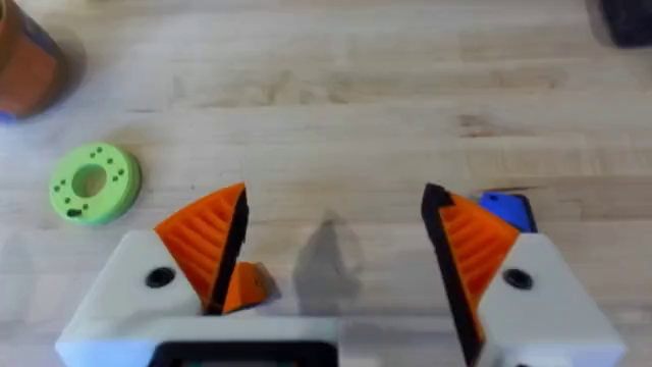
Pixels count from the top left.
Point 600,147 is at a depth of 38 cm.
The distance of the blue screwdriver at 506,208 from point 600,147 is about 14 cm.
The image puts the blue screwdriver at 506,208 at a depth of 34 cm.
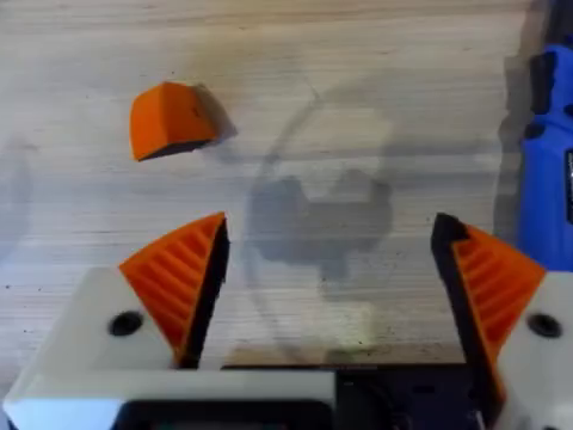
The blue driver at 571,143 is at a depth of 24 cm.
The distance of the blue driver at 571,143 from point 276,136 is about 18 cm.
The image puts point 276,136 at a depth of 30 cm.
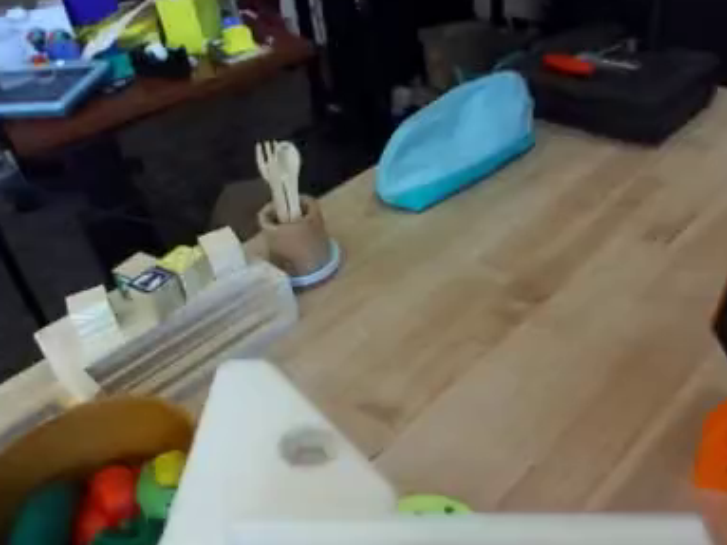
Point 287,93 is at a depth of 337 cm.
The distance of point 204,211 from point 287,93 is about 106 cm.
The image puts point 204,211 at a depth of 256 cm.
